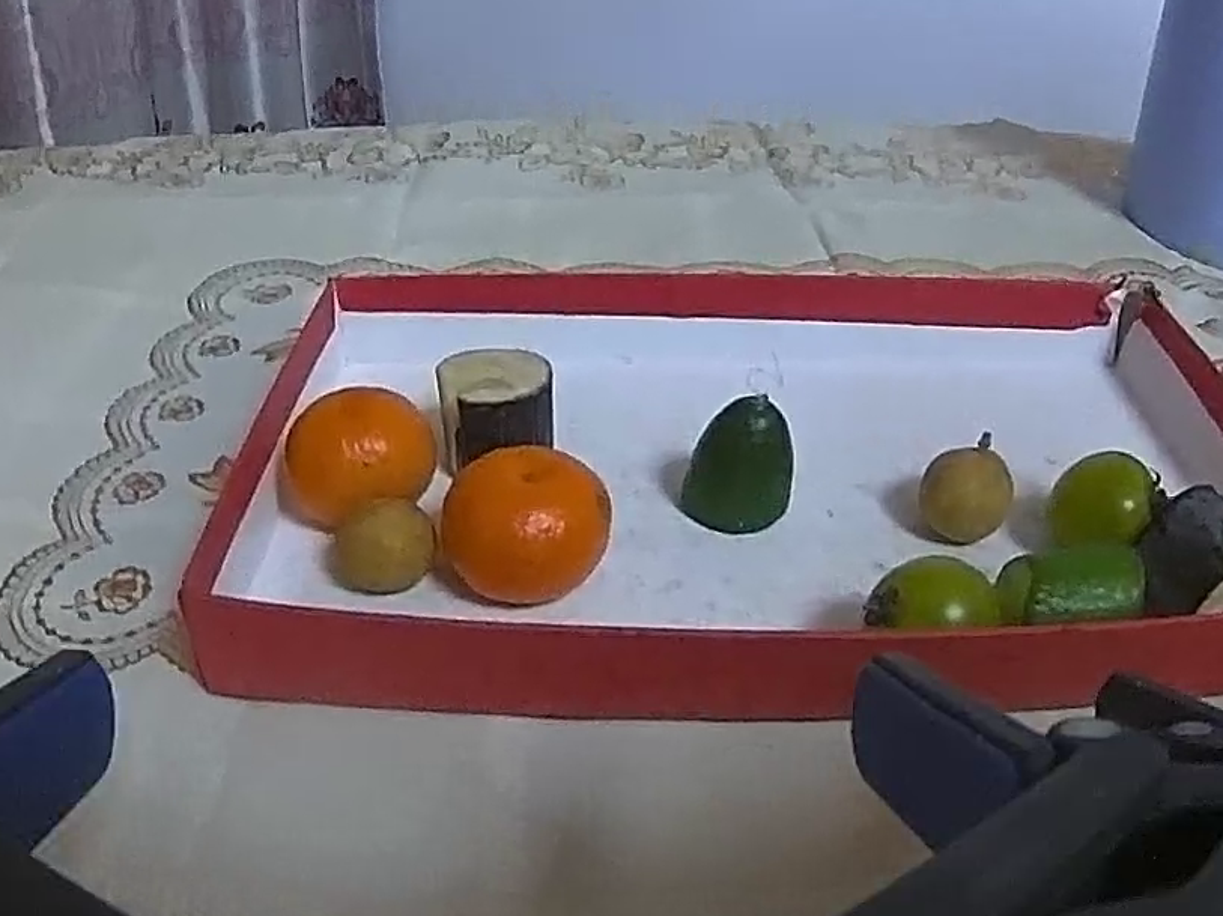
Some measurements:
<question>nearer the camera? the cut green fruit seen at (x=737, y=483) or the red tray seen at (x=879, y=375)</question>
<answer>The closer one is the cut green fruit.</answer>
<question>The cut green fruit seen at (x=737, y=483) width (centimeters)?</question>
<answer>My estimate is 3.1 centimetres.</answer>
